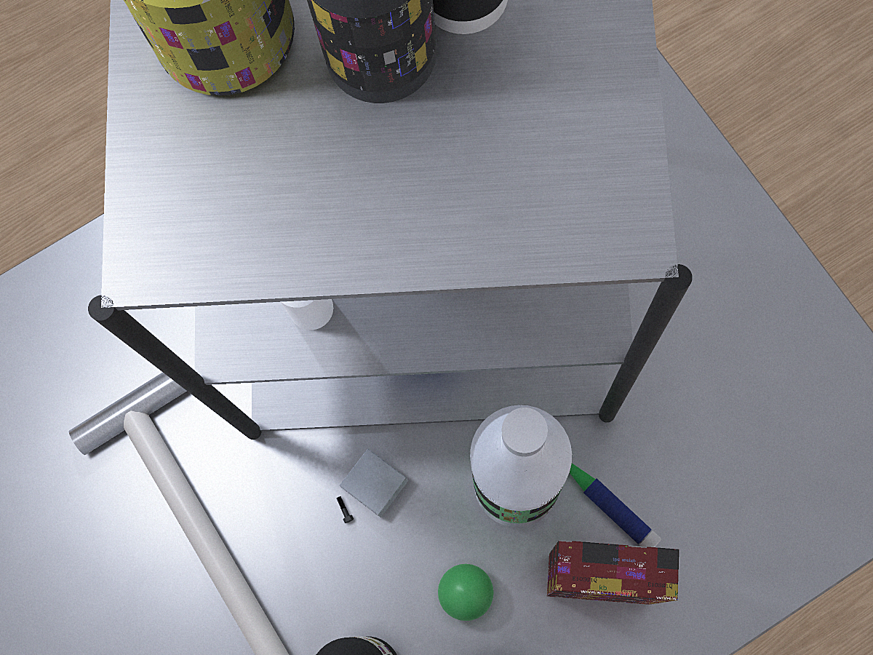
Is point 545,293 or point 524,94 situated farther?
point 545,293

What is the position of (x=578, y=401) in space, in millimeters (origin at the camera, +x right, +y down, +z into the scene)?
(129, 67, 1070)

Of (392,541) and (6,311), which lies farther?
(6,311)

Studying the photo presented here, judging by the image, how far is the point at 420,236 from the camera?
666 millimetres

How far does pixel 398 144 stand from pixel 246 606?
50.7 cm

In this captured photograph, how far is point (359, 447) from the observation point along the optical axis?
107.6cm

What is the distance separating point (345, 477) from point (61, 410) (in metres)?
0.27

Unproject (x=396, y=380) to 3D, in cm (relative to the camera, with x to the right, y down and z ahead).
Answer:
(-3.7, 4.9, 108.3)

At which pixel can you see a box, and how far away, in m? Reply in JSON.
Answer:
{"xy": [613, 573], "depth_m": 0.875}

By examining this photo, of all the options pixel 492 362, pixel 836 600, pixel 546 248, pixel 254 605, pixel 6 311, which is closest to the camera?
pixel 546 248

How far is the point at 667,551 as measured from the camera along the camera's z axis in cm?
87.7

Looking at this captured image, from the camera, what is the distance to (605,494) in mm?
1038

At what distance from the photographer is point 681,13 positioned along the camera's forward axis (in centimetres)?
210.1

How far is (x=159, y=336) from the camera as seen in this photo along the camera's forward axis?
1.11m

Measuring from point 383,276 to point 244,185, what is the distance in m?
0.10

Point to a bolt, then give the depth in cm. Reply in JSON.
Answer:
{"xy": [344, 511], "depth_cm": 105.6}

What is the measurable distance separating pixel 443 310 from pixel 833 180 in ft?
4.40

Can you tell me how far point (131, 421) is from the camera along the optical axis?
3.499ft

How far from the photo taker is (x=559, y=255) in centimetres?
66.0
